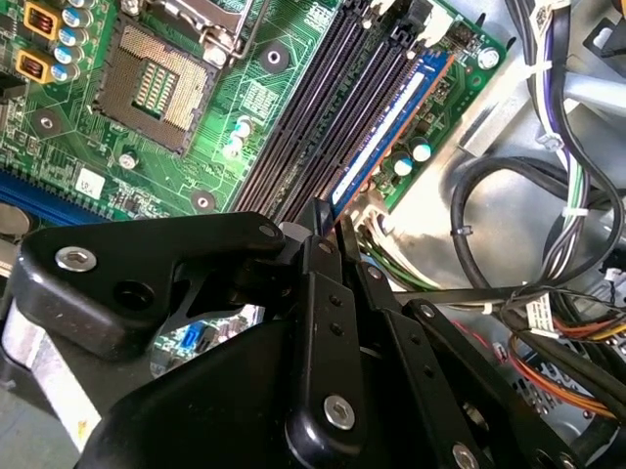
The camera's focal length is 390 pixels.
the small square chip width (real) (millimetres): 43
